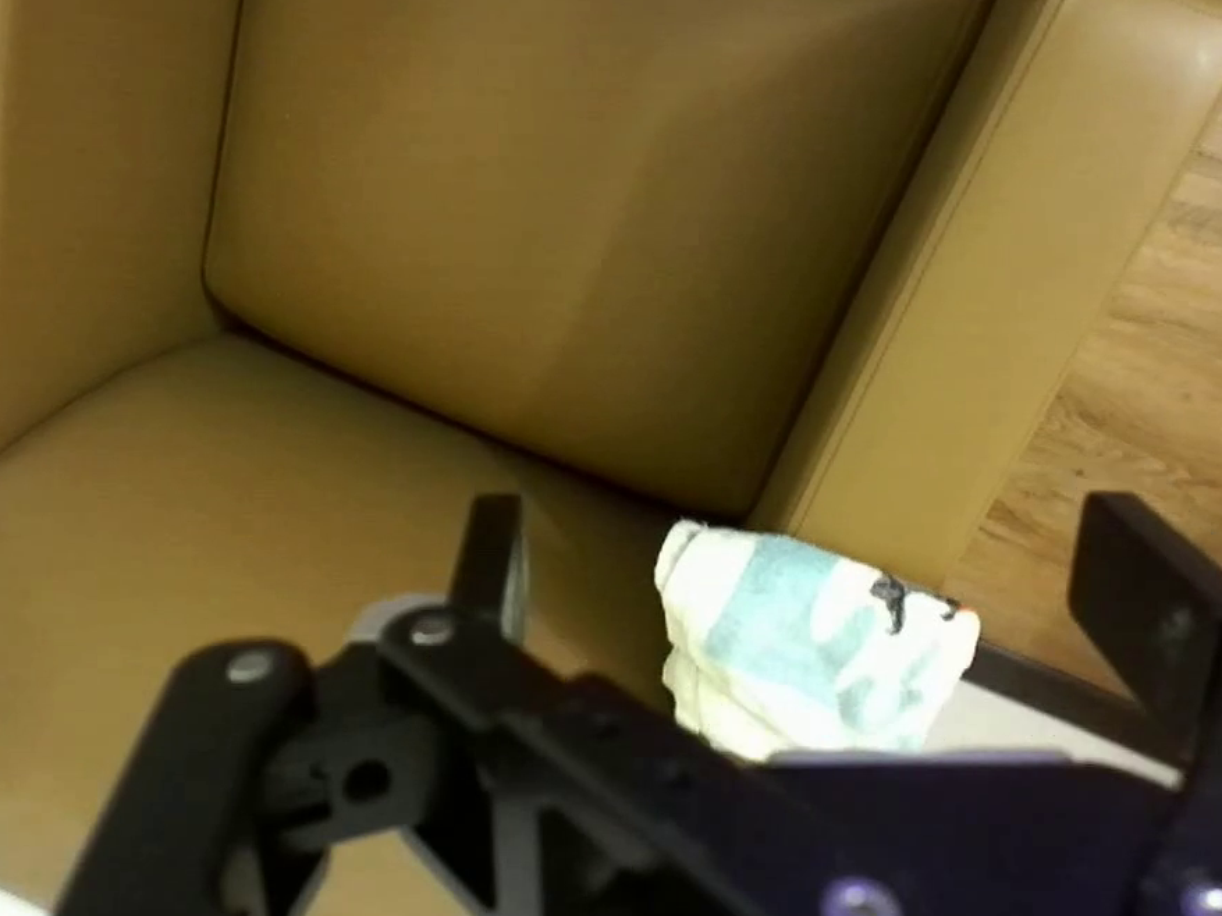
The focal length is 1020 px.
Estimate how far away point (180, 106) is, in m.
0.779
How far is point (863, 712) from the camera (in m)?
0.605
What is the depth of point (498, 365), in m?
0.874
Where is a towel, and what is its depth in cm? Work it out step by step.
Position in the image: (823, 652)
Edges: (664, 611), (938, 708)
Span in the image = √((938 - 664)² + (708 - 611)²) = 291 px
Physical span ≈ 17.1 cm
Depth = focal length · physical span / span in the image = 1020 · 17.1 / 291 = 59.9 cm
